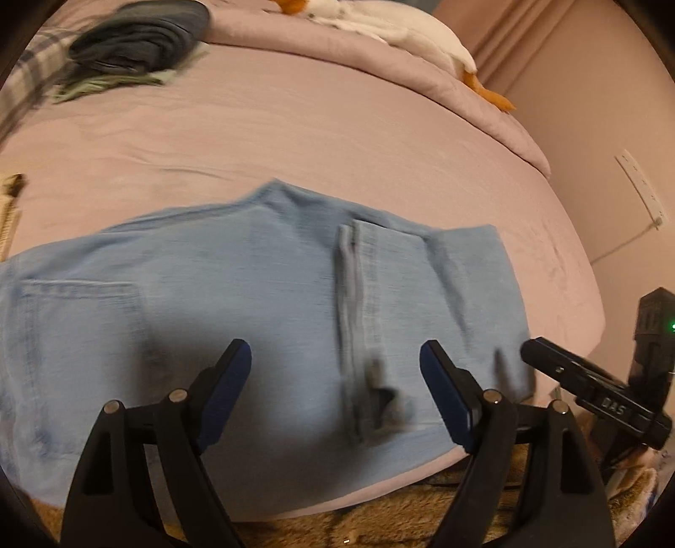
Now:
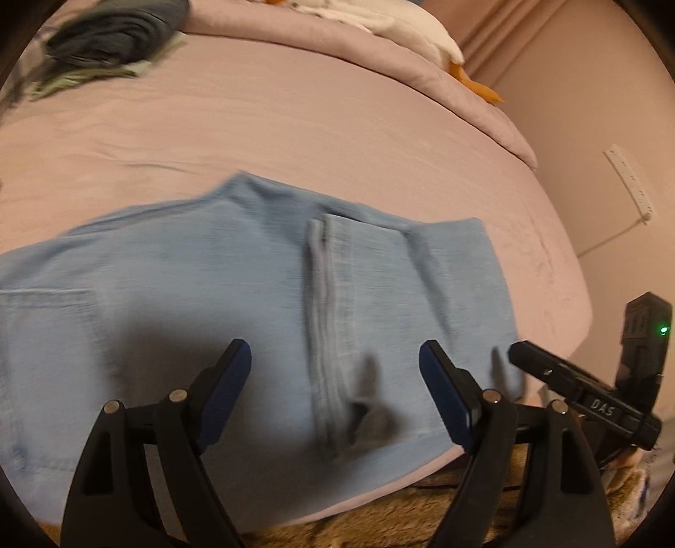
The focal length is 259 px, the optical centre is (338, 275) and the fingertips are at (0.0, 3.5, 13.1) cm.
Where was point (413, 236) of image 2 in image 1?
[432, 241]
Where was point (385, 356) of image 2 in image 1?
[408, 350]
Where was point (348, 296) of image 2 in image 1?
[375, 295]
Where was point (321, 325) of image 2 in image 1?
[351, 320]
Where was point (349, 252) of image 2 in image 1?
[376, 255]
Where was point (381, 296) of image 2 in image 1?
[404, 295]
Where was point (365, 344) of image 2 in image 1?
[391, 338]
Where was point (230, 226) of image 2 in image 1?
[265, 229]
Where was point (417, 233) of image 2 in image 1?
[435, 239]
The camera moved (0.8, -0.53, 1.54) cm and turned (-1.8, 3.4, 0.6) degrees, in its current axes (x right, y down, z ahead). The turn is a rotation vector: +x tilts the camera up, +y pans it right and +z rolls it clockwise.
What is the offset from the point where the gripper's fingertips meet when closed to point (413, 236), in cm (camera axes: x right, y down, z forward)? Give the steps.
Match in image 1: (432, 241)
Lens distortion: small
Without the rotation = (432, 241) rotated by (1.8, -3.4, -0.6) degrees = (415, 233)
Parallax in y = 233 - 236 = -3 px, too small to triangulate
Depth ≈ 19.7 cm
Right of the camera ≈ 5.9 cm
Down from the camera ≈ -3.1 cm
Offset = (right, down, depth) - fingertips = (5.9, -3.1, 19.7) - (0.0, 3.5, 13.1) = (5.9, -6.6, 6.6) cm
Is that point where the fingertips would close? no
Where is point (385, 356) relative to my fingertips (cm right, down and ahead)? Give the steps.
Match in image 1: (408, 350)
Lens distortion: small
Without the rotation = (408, 350) rotated by (1.8, -3.4, -0.6) degrees = (392, 340)
Parallax in y = 340 - 356 = -16 px
Pixels from centre = 340 - 275 = 65 px
Depth = (focal length * move down - pixels from centre * move ahead) / parallax = (259 * (-0.53) - 65 * 1.54) / (-16) = (-137.27 - 100.1) / (-16) = -237.37 / (-16) = 14.8 cm
Right of the camera ≈ 2.8 cm
Down from the camera ≈ 4.9 cm
Offset = (right, down, depth) - fingertips = (2.8, 4.9, 14.8) - (0.0, 3.5, 13.1) = (2.8, 1.4, 1.7) cm
Is that point where the fingertips would close? maybe
